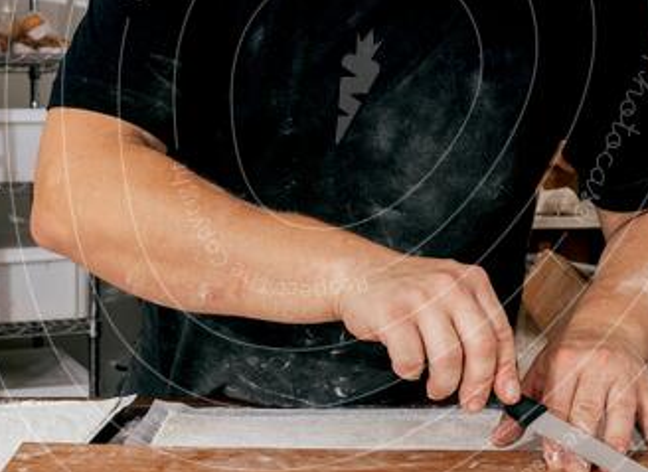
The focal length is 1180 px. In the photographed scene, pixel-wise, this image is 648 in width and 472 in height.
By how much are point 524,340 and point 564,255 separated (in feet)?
1.50

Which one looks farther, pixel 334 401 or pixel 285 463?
pixel 334 401

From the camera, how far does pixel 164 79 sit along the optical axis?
2.86 feet

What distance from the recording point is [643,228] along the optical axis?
0.94 m

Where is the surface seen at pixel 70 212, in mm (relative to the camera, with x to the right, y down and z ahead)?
(-170, -16, 800)

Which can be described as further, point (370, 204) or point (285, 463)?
point (370, 204)

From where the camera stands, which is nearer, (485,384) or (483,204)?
(485,384)

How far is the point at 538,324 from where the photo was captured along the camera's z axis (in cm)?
162

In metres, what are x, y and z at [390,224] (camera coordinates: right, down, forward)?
(0.06, -0.01, 1.03)

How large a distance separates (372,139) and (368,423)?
35 cm

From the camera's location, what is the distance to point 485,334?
605 millimetres

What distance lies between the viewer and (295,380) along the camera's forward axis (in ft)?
3.53

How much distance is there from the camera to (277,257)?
2.29ft

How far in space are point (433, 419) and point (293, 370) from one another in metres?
0.35

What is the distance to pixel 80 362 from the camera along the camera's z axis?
8.15 feet

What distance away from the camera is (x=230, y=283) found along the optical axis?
28.8 inches

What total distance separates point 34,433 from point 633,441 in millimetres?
345

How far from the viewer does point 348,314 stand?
0.66 metres

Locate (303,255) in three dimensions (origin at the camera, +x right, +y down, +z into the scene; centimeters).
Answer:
(-1, 1, 69)

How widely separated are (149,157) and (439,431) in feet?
0.88

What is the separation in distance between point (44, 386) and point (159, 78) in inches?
63.0
